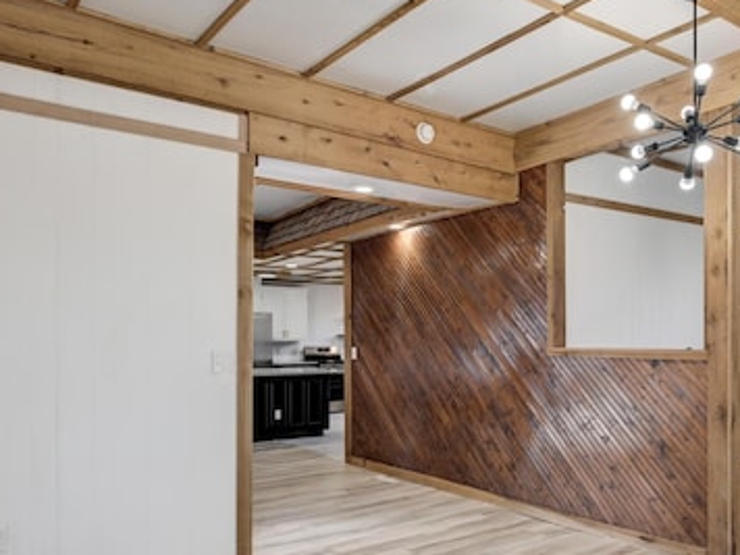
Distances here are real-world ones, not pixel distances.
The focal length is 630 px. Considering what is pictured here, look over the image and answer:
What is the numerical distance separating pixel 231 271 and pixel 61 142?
1.04 m

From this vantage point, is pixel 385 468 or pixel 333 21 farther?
pixel 385 468

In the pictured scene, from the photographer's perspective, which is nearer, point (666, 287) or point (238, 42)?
point (238, 42)

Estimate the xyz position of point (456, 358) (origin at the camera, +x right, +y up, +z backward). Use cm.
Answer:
(79, -74, -563)

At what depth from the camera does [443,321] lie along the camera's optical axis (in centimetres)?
579

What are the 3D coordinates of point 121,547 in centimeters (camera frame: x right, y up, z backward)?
(-126, -139, -323)

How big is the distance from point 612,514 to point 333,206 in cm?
411

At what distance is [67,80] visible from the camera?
3.36 m

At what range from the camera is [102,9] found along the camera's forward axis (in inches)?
134

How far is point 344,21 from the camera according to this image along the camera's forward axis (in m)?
3.42

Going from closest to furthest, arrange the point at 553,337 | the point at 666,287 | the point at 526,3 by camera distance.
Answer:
the point at 526,3
the point at 553,337
the point at 666,287

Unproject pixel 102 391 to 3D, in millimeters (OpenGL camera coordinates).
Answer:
(-1341, -589, -3276)

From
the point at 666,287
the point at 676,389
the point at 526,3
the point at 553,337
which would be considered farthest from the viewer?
the point at 666,287

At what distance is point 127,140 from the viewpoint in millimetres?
3479

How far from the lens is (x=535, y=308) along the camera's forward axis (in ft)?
16.0

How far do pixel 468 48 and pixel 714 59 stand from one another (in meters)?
1.48

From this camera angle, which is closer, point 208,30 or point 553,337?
point 208,30

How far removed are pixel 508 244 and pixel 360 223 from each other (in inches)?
67.1

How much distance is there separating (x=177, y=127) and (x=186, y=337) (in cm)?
115

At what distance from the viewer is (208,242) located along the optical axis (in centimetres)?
367

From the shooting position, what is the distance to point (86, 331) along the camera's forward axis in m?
3.27

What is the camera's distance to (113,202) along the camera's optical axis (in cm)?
340

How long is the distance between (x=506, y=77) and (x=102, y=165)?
239 centimetres
